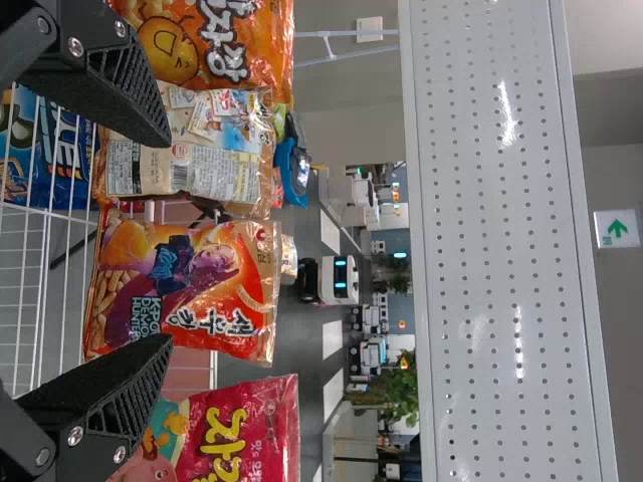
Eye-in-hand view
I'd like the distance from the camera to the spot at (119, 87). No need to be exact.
Close to 12cm.
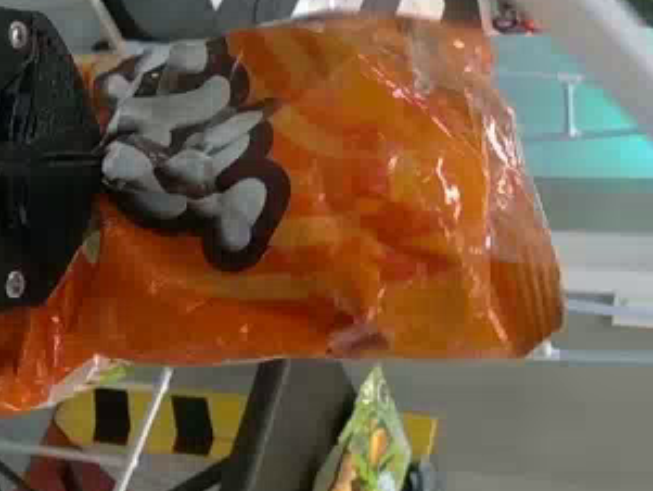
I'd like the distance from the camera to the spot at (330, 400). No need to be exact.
Close to 126cm.
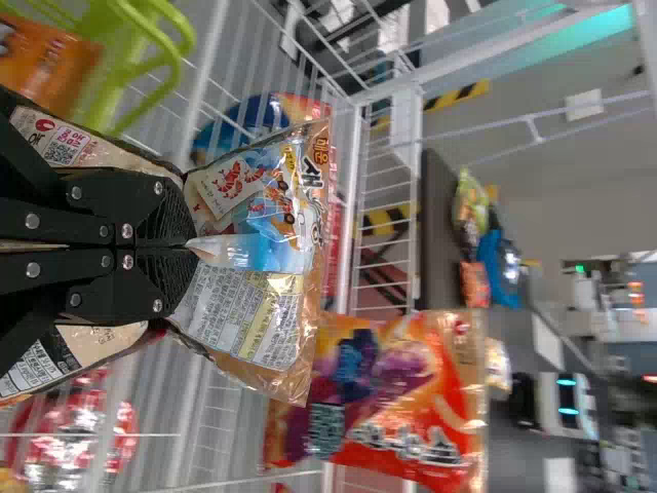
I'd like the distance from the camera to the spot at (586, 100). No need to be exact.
Close to 160cm.
